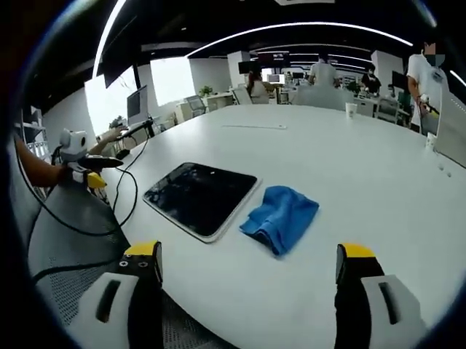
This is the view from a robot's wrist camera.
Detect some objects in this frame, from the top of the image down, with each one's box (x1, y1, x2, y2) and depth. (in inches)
1. computer monitor: [257, 52, 290, 68]; 88.2 in
2. computer monitor: [292, 73, 304, 79]; 150.1 in
3. computer monitor: [267, 74, 285, 84]; 97.9 in
4. green potted plant: [347, 81, 360, 96]; 79.9 in
5. computer monitor: [127, 86, 149, 125]; 31.4 in
6. office chair: [232, 86, 253, 105]; 80.0 in
7. green potted plant: [199, 86, 213, 97]; 168.7 in
8. office chair: [293, 86, 354, 111]; 35.8 in
9. office chair: [185, 95, 206, 118]; 123.4 in
10. white paper cup: [346, 103, 358, 119]; 24.5 in
11. black tablet: [143, 163, 258, 242]; 10.7 in
12. blue cloth: [240, 186, 319, 256]; 7.6 in

